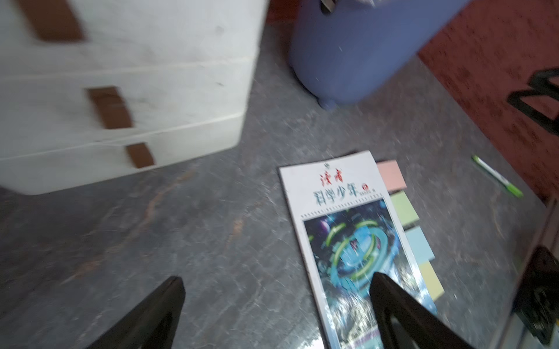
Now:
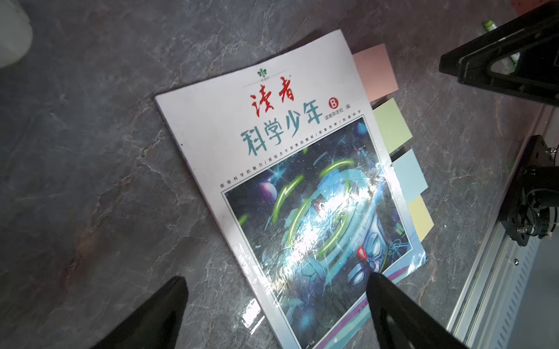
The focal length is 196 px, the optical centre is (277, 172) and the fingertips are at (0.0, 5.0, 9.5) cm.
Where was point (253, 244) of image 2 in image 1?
[314, 255]
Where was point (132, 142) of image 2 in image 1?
[264, 186]
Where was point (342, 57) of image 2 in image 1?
[370, 164]
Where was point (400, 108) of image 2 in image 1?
[409, 199]
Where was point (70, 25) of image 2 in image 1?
[252, 136]
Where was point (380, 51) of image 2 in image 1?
[394, 164]
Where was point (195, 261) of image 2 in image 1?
[282, 255]
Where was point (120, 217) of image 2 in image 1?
[253, 219]
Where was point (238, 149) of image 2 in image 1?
[311, 200]
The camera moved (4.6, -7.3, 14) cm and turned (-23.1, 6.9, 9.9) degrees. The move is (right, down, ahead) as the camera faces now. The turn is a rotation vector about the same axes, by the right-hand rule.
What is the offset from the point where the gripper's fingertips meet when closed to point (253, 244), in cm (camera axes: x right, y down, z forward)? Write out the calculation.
In image 1: (314, 255)
Lens distortion: small
Without the rotation = (314, 255) rotated by (23.1, -6.9, -9.9) degrees = (294, 166)
Disparity in y = 166 - 244 = -78 px
Pixels from centre = 166 - 172 = -6 px
Depth = (focal length * move down - pixels from centre * move ahead) / disparity = (196 * (-7.3) - (-6) * 14) / (-78) = (-1430.8 - (-84)) / (-78) = -1346.8 / (-78) = 17.3 cm
Right of the camera ≈ -2.1 cm
Down from the camera ≈ 6.0 cm
From the fingertips = (right, down, depth) - fingertips = (-2.1, 6.0, 17.3) - (0.0, 5.0, 9.5) = (-2.1, 1.0, 7.8) cm
Between the fingers? no
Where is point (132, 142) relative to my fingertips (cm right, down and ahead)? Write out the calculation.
In image 1: (264, 186)
Lens distortion: small
Without the rotation = (264, 186) rotated by (23.1, -6.9, -9.9) degrees = (234, 109)
Disparity in x = 234 - 132 = 102 px
Pixels from centre = 234 - 277 = -43 px
Depth = (focal length * move right - pixels from centre * move ahead) / disparity = (196 * 4.6 - (-43) * 14) / 102 = (901.6 - (-602)) / 102 = 1503.6 / 102 = 14.7 cm
Right of the camera = (x - centre x) * depth / focal length = (132 - 277) * 14.7 / 196 = -10.9 cm
Down from the camera = (y - centre y) * depth / focal length = (142 - 172) * 14.7 / 196 = -2.2 cm
From the fingertips = (right, down, depth) - fingertips = (-10.9, -2.2, 14.7) - (0.0, 5.0, 9.5) = (-10.9, -7.2, 5.2) cm
Between the fingers? no
